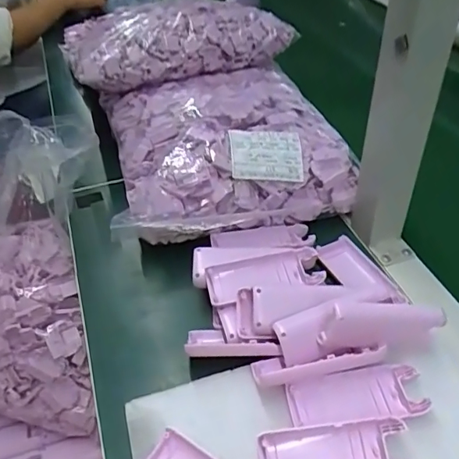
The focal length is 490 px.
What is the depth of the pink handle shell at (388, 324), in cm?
39.2
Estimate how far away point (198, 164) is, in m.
0.551
